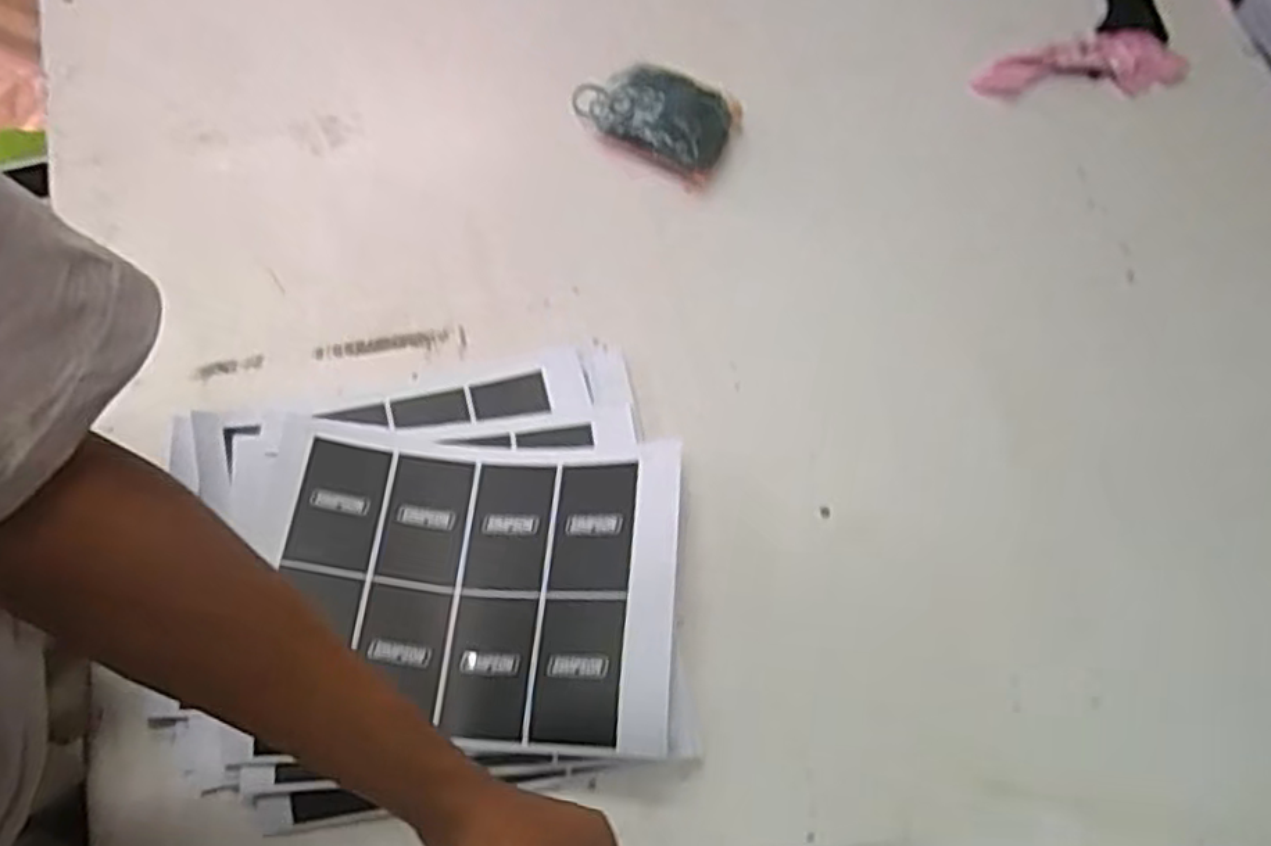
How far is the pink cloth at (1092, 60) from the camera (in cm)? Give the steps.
Edges: (976, 76), (1188, 71)
Actual span ~ 21.7 cm
Span in pixels = sqrt((1188 - 976)**2 + (76 - 71)**2) = 212 px
Focal length ~ 900 px
Distance from the camera = focal length * actual span / span in pixels = 900 * 21.7 / 212 = 92.1 cm
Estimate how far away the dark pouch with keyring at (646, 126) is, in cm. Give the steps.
Edges: (576, 87), (721, 159)
Actual span ~ 15.5 cm
Span in pixels = sqrt((721 - 576)**2 + (159 - 87)**2) = 162 px
Distance from the camera = focal length * actual span / span in pixels = 900 * 15.5 / 162 = 86.1 cm
